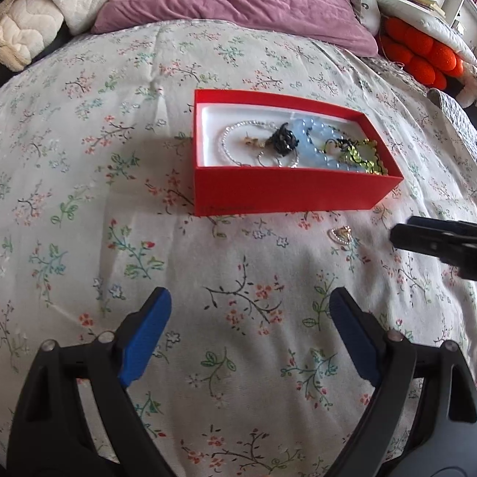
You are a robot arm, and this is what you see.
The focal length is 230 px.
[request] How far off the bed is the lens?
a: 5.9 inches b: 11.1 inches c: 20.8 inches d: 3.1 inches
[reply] a
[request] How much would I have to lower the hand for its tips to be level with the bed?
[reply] 0.8 inches
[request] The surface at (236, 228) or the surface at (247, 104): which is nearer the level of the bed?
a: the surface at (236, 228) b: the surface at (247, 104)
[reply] a
